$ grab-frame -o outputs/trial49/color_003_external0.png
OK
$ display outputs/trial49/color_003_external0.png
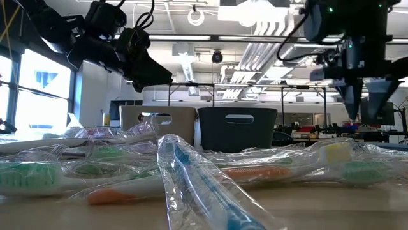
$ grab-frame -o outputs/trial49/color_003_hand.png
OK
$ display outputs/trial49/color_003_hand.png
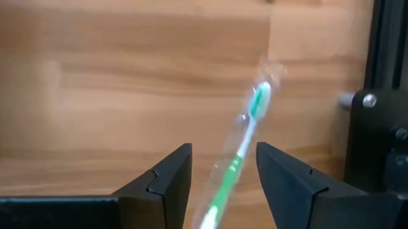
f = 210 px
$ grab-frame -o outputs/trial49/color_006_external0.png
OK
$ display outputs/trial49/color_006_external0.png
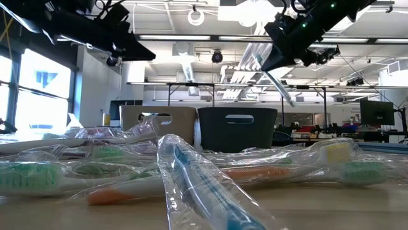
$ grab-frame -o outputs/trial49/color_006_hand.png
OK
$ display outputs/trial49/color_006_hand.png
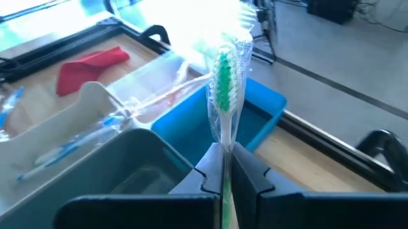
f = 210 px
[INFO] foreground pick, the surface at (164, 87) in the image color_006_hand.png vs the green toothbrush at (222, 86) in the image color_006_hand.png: green toothbrush at (222, 86) in the image color_006_hand.png
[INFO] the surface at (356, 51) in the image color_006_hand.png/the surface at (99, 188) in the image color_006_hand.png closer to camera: surface at (99, 188) in the image color_006_hand.png
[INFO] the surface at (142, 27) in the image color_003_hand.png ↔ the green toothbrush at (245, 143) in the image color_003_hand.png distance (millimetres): 128
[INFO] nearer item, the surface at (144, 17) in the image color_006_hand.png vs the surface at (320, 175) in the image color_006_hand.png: surface at (320, 175) in the image color_006_hand.png
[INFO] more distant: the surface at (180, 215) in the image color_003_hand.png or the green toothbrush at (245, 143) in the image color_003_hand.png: green toothbrush at (245, 143) in the image color_003_hand.png
